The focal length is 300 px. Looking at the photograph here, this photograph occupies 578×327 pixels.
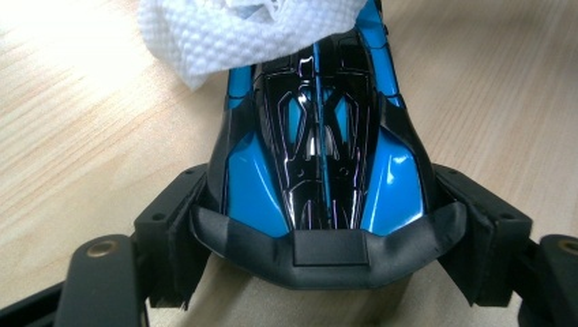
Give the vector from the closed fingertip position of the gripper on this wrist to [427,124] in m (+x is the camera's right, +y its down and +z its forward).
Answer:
(0.050, -0.024, 0.015)

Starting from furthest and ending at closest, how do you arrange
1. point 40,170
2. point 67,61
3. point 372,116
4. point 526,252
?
point 67,61
point 40,170
point 372,116
point 526,252

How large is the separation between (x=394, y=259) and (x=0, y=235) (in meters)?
0.129

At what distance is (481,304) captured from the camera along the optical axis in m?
0.065

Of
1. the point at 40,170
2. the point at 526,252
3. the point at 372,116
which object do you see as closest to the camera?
the point at 526,252

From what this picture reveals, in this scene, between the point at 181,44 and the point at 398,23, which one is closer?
the point at 181,44

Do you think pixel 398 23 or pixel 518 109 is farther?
pixel 398 23

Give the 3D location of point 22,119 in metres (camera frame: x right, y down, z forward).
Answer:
(-0.116, -0.019, 0.128)

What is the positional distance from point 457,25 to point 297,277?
17.0cm

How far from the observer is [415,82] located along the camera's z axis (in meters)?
0.141

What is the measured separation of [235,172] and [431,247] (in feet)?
0.161

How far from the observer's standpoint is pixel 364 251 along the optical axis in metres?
0.065

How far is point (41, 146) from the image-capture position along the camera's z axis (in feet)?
0.397

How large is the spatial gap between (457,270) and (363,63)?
0.063 meters

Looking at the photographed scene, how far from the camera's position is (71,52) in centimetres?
15.0

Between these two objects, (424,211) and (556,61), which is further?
(556,61)

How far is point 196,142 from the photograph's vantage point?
0.123 metres

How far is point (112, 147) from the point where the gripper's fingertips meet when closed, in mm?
84

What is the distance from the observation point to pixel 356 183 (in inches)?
2.98

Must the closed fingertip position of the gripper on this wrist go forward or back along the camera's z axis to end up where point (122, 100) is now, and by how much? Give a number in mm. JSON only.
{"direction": "forward", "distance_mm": 20}

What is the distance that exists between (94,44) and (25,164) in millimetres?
72

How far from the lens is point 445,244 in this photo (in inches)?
2.52

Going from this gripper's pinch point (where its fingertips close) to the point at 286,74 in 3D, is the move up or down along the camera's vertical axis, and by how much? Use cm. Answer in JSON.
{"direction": "up", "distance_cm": 3.4}

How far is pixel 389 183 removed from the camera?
75 mm

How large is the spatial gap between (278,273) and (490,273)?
0.045 metres

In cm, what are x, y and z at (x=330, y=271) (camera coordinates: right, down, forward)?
(0.9, 2.3, 6.2)

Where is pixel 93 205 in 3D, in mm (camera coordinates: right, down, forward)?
(-72, 15, 109)
